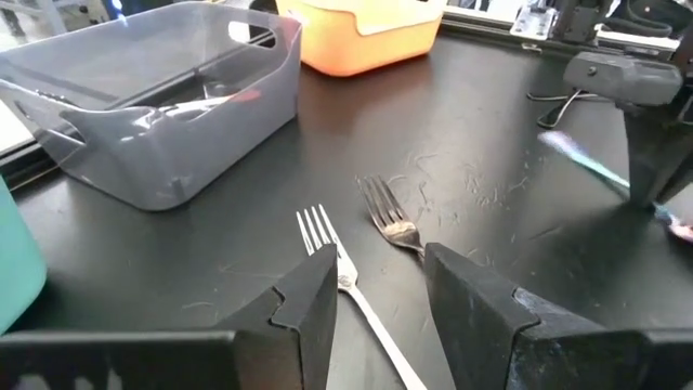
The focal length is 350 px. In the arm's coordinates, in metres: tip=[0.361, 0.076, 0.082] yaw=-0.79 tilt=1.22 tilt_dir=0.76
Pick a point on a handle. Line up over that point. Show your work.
Handle: pixel (403, 362)
Spot straight below the gripper: (362, 376)
Gap right in the image ≈ 0.019 m
Gap up in the image ≈ 0.006 m
Image right, in the arm's axes = (cos(yaw), sin(yaw)) = (cos(-0.79), sin(-0.79)) = (0.704, -0.710)
Image up, in the arm's axes = (-sin(yaw), cos(yaw)) = (0.710, 0.704)
Move = gap right · image right + gap up · image up = 0.019 · (0.704, -0.710) + 0.006 · (0.710, 0.704) = (0.018, -0.009) m
New position = tip + move = (0.361, 0.076) + (0.018, -0.009) = (0.379, 0.067) m
Distance to move = √(0.018² + (-0.009)²) = 0.02012 m
Lined up already (within 0.02 m)? 0.02012 ≥ 0.02, so no
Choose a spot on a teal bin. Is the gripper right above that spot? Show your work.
Teal bin: pixel (23, 264)
Spot straight below the gripper: (362, 376)
Gap right in the image ≈ -0.167 m
Gap up in the image ≈ 0.037 m
Image right, in the arm's axes = (cos(yaw), sin(yaw)) = (cos(-0.79), sin(-0.79)) = (0.704, -0.710)
Image up, in the arm's axes = (-sin(yaw), cos(yaw)) = (0.710, 0.704)
Move = gap right · image right + gap up · image up = -0.167 · (0.704, -0.710) + 0.037 · (0.710, 0.704) = (-0.091, 0.145) m
New position = tip + move = (0.361, 0.076) + (-0.091, 0.145) = (0.270, 0.221) m
Distance to move = √((-0.091)² + 0.145²) = 0.171 m
Lined up (within 0.02 m)? 0.171 ≥ 0.02, so no
